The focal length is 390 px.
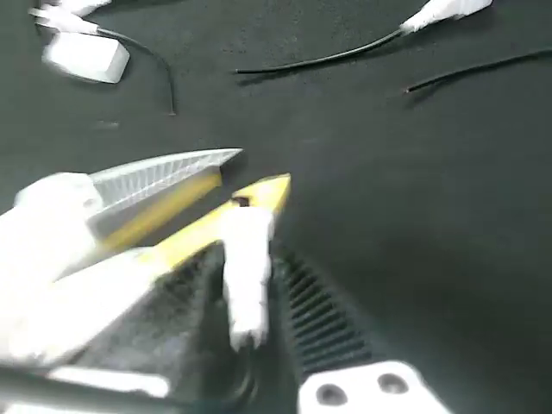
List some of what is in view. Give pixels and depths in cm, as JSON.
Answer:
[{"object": "white two-prong plug", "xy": [246, 285], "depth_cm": 11.7}]

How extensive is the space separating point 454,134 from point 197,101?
17.8cm

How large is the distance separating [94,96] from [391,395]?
0.306 m

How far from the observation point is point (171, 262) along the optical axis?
0.130 metres

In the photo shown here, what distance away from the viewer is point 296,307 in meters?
0.102

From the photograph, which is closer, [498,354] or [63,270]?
[63,270]

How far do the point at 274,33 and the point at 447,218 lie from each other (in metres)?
0.180

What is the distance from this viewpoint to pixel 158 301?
0.097 meters

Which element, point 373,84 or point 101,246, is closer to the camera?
point 101,246

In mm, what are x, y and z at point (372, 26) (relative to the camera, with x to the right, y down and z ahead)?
(72, -125, 282)

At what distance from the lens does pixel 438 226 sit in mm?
236

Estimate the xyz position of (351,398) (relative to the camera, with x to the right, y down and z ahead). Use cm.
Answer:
(1.5, 3.6, 7.3)

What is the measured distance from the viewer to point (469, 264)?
0.228 meters

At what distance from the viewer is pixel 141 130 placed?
0.952ft

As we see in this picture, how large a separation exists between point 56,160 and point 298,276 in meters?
0.254

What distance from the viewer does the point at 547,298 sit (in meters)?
0.216

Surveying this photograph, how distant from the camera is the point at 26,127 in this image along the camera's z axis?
31.1 cm

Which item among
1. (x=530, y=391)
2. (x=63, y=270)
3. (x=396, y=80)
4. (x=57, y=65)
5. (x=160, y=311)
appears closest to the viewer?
(x=160, y=311)
